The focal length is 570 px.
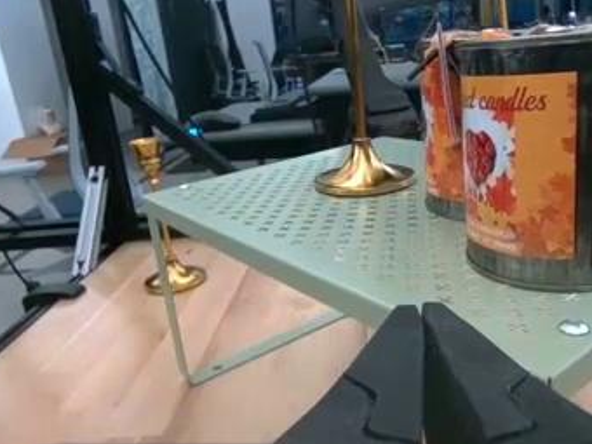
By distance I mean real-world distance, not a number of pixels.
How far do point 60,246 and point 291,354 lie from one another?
19.23 inches

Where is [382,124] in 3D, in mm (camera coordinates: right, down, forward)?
(110, -122, 705)

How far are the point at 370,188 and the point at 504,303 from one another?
6.71 inches

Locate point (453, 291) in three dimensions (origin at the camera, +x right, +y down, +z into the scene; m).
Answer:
(0.056, 0.025, 0.195)

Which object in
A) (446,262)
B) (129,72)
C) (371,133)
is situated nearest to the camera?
(446,262)

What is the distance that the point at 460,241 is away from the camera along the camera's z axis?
0.25 meters

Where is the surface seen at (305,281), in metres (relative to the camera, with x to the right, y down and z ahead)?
(0.005, 0.024, 0.233)

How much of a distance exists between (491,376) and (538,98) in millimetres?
114

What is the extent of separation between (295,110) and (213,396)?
38.41 inches

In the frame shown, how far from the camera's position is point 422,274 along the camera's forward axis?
8.44 inches

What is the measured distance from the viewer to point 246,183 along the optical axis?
405 millimetres

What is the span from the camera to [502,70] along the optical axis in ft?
0.54

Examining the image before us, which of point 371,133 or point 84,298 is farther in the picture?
point 371,133

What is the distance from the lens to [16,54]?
372.0 cm

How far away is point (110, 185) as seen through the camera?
2.599 ft

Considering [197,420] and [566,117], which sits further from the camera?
[197,420]

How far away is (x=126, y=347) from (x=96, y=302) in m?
0.12

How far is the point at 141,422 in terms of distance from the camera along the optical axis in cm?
41.5

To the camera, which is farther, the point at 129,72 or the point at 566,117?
the point at 129,72

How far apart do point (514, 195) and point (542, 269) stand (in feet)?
0.09

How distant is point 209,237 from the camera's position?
314 millimetres

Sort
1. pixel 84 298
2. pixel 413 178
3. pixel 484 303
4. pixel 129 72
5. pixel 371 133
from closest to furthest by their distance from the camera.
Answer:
pixel 484 303
pixel 413 178
pixel 84 298
pixel 371 133
pixel 129 72

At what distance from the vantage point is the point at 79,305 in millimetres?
632
